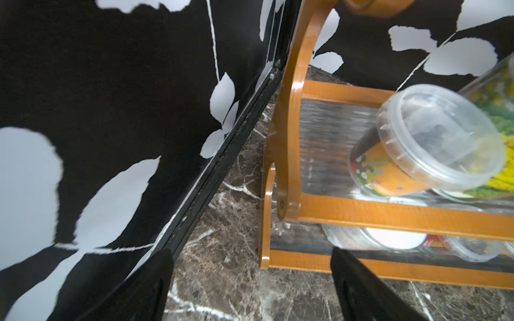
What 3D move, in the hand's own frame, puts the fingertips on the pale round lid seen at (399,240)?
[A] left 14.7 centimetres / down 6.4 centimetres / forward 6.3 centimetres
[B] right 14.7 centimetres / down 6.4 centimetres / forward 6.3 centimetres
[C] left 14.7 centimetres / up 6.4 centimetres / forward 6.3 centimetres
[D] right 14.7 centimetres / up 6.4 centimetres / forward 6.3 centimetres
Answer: [B]
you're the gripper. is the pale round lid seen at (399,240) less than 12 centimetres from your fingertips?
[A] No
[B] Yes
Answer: [A]
